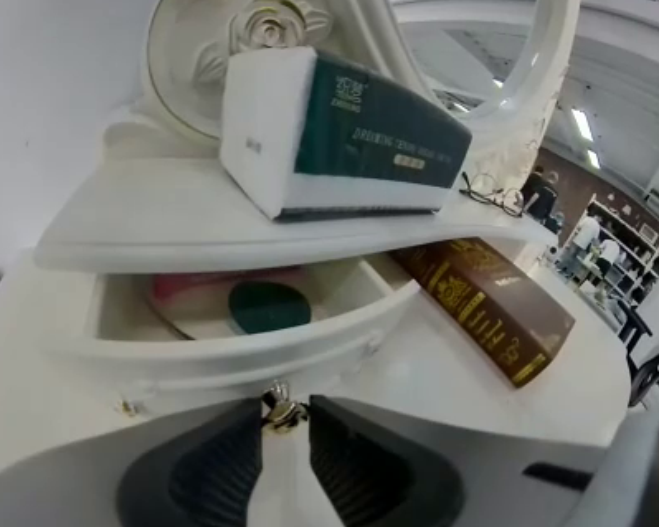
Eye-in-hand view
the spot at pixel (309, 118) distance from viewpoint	4 in
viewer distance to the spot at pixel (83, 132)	5 in
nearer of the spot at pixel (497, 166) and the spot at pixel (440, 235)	The spot at pixel (440, 235)
